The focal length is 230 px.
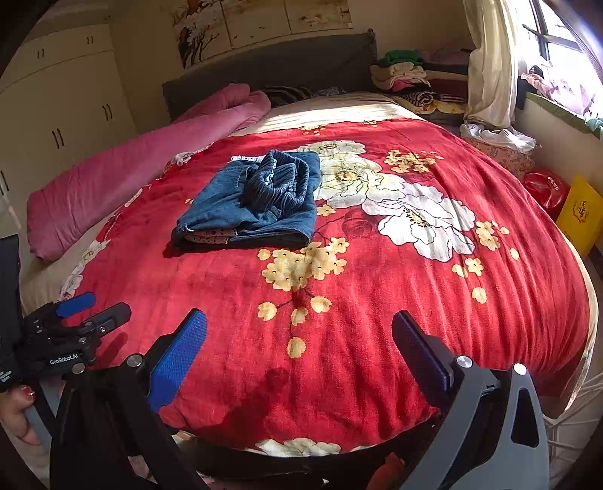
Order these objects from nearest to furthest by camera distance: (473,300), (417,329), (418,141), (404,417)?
(417,329) < (404,417) < (473,300) < (418,141)

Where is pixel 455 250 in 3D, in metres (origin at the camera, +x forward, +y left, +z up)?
(0.205, -0.166, -0.003)

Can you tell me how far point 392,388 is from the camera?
141 millimetres

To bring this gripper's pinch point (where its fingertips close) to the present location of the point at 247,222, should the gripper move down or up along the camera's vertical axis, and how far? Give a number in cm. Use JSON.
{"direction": "up", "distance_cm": 6.6}

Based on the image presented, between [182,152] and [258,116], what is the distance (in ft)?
1.853

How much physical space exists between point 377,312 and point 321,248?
0.087m

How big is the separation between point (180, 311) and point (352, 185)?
0.929ft

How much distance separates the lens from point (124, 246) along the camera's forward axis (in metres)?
0.344

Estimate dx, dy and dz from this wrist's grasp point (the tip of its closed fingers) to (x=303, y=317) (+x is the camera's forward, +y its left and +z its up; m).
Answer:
(0.058, -0.002, -0.021)

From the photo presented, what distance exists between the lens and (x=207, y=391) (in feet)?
0.531

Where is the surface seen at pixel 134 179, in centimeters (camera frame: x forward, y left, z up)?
(60.4, 55.0, 22.7)

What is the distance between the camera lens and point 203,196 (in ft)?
1.028

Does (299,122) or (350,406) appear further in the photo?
(299,122)

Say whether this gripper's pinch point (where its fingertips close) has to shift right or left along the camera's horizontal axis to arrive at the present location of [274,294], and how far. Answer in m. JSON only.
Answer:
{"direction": "left", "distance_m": 0.024}

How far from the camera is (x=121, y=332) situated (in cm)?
21.1

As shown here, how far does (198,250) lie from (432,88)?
6.005 feet

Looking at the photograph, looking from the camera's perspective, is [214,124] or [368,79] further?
[368,79]

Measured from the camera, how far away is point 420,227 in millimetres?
239

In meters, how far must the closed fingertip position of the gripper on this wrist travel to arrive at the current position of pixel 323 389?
0.077

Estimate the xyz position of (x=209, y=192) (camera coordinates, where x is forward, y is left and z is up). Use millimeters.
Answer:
(321, 134, 84)

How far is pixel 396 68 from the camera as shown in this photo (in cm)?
120.5

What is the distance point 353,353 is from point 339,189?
0.235m

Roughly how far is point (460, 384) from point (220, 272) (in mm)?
238

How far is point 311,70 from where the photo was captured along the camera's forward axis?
1.597m

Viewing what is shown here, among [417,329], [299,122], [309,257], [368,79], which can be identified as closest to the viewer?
[417,329]

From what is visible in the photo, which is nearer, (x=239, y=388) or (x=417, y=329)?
(x=417, y=329)

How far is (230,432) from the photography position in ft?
0.470
